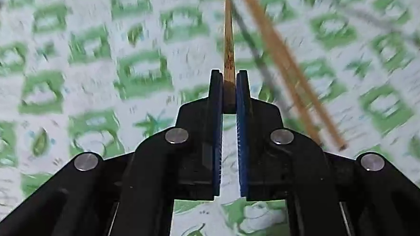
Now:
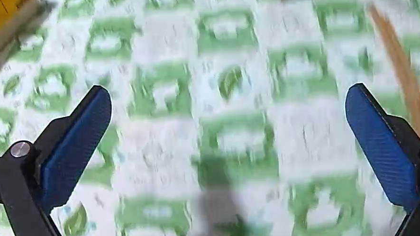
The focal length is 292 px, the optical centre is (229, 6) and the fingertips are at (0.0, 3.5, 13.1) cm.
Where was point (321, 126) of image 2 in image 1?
[198, 53]
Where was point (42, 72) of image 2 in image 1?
[0, 50]
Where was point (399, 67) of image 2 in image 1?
[257, 15]
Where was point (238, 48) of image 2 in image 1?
[139, 13]
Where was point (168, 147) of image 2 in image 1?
[98, 79]
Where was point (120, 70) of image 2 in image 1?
[59, 37]
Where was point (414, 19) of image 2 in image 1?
out of view
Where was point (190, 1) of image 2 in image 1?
out of view
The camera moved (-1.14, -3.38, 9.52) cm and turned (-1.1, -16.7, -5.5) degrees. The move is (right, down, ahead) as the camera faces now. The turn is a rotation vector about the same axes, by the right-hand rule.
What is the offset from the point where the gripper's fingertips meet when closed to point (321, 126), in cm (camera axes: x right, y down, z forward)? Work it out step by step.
Same point in image 1: (198, 53)
Lens distortion: too large to triangulate
Estimated depth ≈ 15.9 cm
Right of the camera ≈ 5.5 cm
Down from the camera ≈ 7.2 cm
Offset = (right, down, depth) - fingertips = (5.5, 7.2, 15.9) - (0.0, 3.5, 13.1) = (5.5, 3.7, 2.8) cm
Is that point where the fingertips would close? no
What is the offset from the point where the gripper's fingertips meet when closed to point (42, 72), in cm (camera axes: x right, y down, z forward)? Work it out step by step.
Same point in image 1: (0, 50)
Lens distortion: too large to triangulate
Estimated depth ≈ 20.1 cm
Right of the camera ≈ -15.5 cm
Down from the camera ≈ 5.4 cm
Offset = (right, down, depth) - fingertips = (-15.5, 5.4, 20.1) - (0.0, 3.5, 13.1) = (-15.5, 1.9, 7.0) cm
Is that point where the fingertips would close? no
